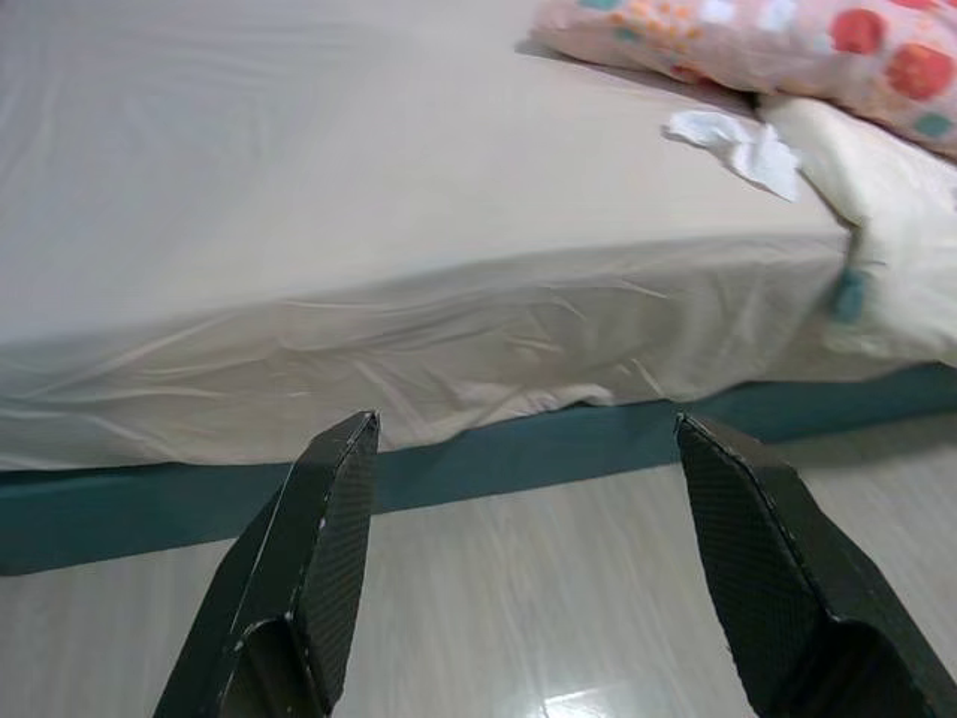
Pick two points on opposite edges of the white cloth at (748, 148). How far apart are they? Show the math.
Physical size ~ 15.9 cm
Edges: (681, 112), (797, 175)
Apparent size = sqrt((797 - 681)**2 + (175 - 112)**2) = 132 px
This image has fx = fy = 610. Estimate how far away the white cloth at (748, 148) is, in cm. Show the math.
Distance = focal length * physical size / apparent size = 610 * 15.9 / 132 = 73.5 cm
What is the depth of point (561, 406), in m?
0.80
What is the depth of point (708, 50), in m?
0.78
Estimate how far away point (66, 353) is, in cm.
56.1
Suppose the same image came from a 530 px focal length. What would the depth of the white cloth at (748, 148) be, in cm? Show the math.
Distance = focal length * physical size / apparent size = 530 * 15.9 / 132 = 63.8 cm
